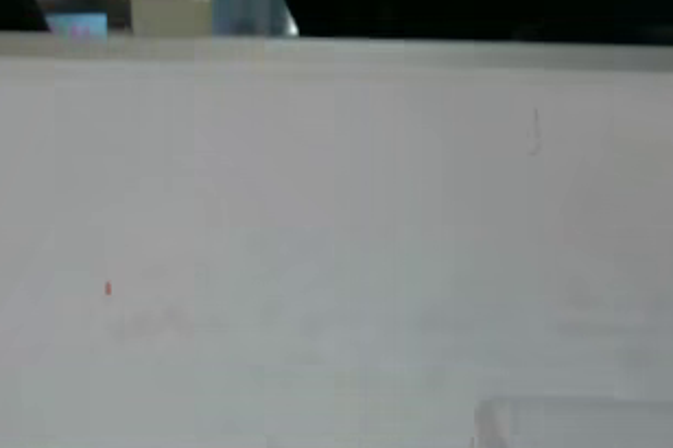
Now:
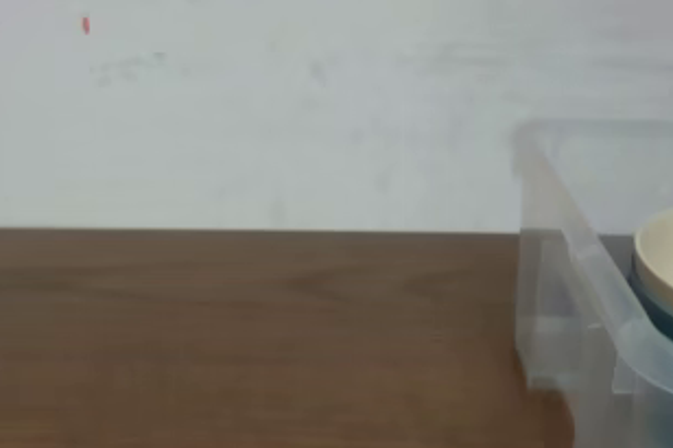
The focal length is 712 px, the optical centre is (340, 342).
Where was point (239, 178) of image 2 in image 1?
[235, 416]
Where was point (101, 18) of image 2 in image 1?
[122, 283]
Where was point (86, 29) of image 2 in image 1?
[108, 292]
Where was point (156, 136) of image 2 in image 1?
[162, 380]
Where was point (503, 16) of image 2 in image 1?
[469, 289]
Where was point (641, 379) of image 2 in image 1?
out of view
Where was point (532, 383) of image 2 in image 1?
out of view
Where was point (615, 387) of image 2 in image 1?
out of view
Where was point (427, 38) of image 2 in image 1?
[404, 305]
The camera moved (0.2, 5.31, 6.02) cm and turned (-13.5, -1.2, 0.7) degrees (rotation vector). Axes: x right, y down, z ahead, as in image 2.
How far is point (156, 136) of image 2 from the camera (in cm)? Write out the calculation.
In image 1: (162, 380)
Lens distortion: small
Without the rotation = (162, 380) rotated by (13.5, 1.2, -0.7) degrees = (175, 213)
Parallax in y = 213 - 136 = 77 px
Pixels from centre = 213 - 342 = -129 px
Depth = (focal length × move down - pixels from centre × move ahead) / parallax = (712 × 5.31 - (-129) × 6.02) / 77 = (3780.72 - (-776.58)) / 77 = 4557.3 / 77 = 59.2 cm
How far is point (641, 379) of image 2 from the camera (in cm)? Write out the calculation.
In image 1: out of view, so can't triangulate
Depth by eye ≈ 21.2 cm
